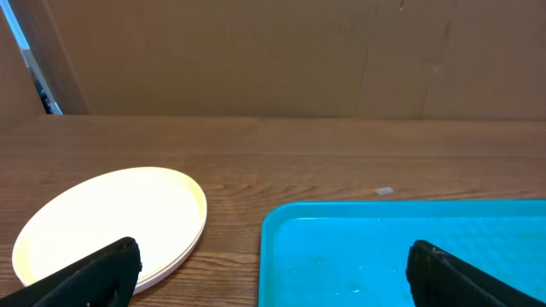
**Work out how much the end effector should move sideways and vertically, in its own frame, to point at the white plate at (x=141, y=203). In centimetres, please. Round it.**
17 cm left; 14 cm down

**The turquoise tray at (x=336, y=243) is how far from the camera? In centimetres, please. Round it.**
31 cm

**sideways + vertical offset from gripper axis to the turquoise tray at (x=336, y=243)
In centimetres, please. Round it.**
7 cm right; 15 cm down

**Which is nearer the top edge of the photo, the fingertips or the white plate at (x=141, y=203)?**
the white plate at (x=141, y=203)

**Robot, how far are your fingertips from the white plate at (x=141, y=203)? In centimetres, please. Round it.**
31 cm

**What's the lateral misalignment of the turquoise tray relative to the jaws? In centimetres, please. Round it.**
7 cm right

